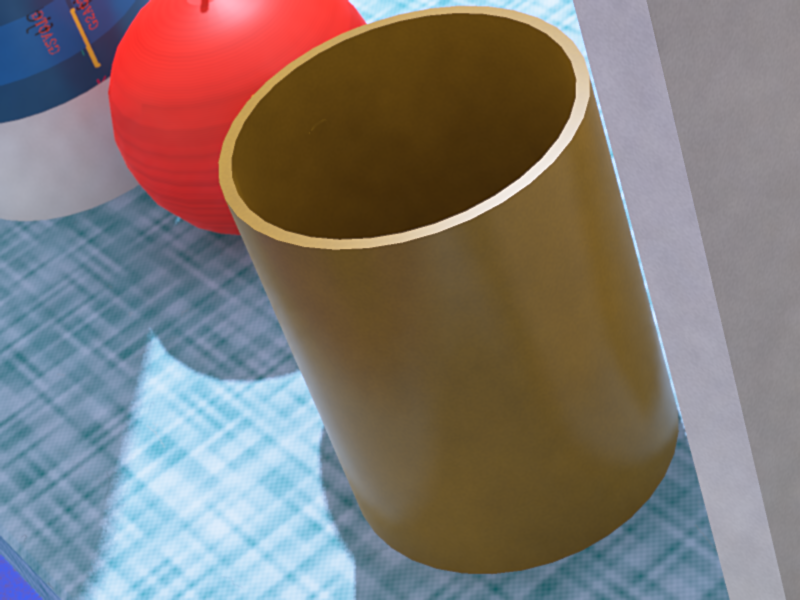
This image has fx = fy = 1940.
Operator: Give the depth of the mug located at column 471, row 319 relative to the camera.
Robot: 16.3 inches.
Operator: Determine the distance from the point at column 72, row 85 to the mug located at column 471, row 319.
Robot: 9.2 inches.
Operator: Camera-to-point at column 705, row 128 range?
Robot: 13.2 inches.
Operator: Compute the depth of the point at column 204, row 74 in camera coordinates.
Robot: 21.3 inches.
